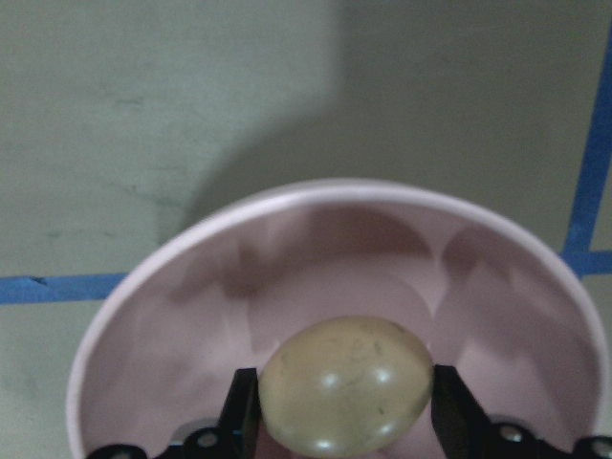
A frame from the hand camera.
(1) Of the two, point 60,383 and point 528,151, which is closest to the camera?
(a) point 60,383
(b) point 528,151
Solution: (b)
(2) distance camera point 196,68
(a) 9.5 inches
(b) 5.1 inches
Solution: (b)
(3) I need the actual distance from point 524,222 to point 260,65, not the on-screen one.
(a) 4.1 inches
(b) 14.8 inches
(c) 2.2 inches
(d) 7.8 inches
Solution: (a)
(4) Which is the far one, point 524,222 or point 260,65?
(a) point 260,65
(b) point 524,222
Solution: (b)
